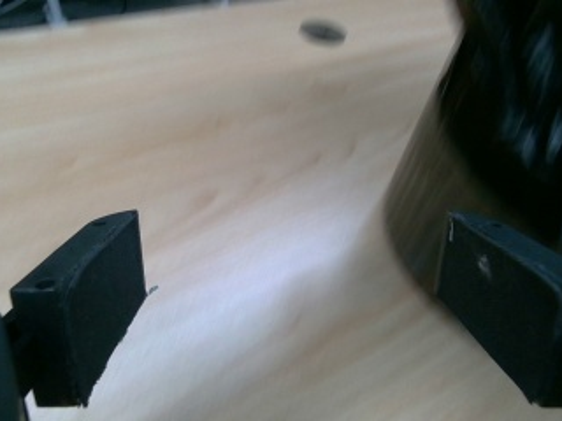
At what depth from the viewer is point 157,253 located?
0.20 metres

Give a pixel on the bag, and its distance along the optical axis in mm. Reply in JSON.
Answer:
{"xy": [513, 113], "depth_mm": 105}

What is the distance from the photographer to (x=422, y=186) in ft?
0.67

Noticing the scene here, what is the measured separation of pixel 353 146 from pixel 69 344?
253 millimetres

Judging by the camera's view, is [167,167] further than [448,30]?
No

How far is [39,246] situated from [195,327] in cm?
9.5

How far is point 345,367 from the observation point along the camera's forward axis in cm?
18.2

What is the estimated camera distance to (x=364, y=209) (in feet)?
0.82

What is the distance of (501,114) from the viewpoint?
0.11 metres

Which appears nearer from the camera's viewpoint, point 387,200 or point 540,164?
point 540,164

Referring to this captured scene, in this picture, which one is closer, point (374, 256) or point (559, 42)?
point (559, 42)

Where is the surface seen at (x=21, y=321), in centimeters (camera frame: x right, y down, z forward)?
(-4.5, 1.9, 6.3)

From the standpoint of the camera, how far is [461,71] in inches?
4.70

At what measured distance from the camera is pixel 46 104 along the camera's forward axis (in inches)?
10.28

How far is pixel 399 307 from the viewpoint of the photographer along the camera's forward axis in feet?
0.68

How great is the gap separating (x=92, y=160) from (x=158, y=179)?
4.6 centimetres

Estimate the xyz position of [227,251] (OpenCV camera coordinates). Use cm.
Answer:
(-3.0, 2.3, 21.1)

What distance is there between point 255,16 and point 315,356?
1.159 ft
